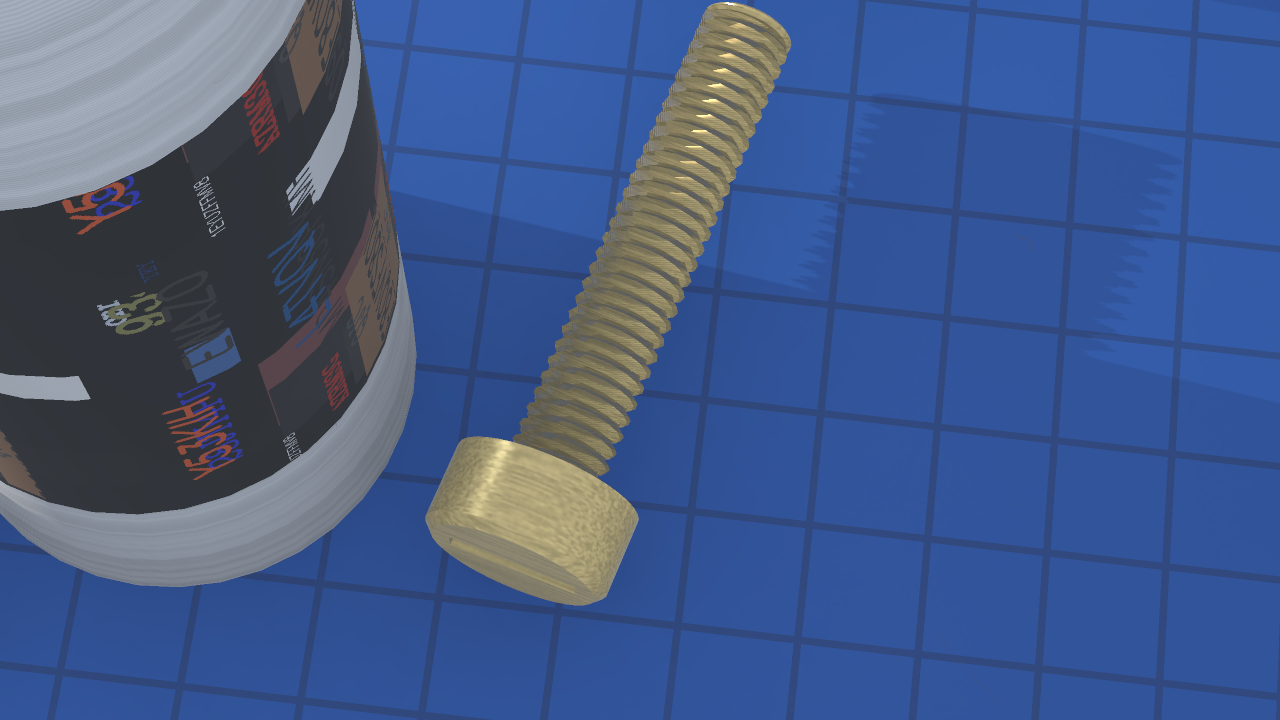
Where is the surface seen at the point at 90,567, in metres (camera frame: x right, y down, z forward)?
(-0.086, 0.033, 0.429)

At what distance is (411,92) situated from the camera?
1.518 feet

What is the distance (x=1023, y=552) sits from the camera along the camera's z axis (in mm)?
436

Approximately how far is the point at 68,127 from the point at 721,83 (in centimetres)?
17.8

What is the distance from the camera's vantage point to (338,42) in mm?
323

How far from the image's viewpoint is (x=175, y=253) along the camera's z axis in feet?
1.04

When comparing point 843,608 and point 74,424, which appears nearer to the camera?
point 74,424

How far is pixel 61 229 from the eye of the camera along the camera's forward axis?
29.9 centimetres

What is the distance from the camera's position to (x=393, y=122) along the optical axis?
18.14 inches

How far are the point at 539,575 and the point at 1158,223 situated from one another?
0.12 metres

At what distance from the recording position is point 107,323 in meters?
0.33

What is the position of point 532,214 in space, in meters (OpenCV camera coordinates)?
(-0.018, -0.024, 0.455)

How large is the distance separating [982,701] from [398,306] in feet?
0.36

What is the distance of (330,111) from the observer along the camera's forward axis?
1.074 feet

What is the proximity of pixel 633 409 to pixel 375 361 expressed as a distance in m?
0.05

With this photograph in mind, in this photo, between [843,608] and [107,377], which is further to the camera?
[843,608]

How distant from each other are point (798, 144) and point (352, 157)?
13.0 cm

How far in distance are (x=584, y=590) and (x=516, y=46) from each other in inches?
4.05

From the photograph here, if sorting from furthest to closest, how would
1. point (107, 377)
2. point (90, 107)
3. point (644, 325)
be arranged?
1. point (644, 325)
2. point (107, 377)
3. point (90, 107)

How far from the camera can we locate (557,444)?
1.372 ft

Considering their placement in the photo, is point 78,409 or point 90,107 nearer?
point 90,107

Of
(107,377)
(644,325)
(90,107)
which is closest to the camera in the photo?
(90,107)

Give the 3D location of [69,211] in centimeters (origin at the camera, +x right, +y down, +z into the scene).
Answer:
(-6.2, -1.6, 29.5)
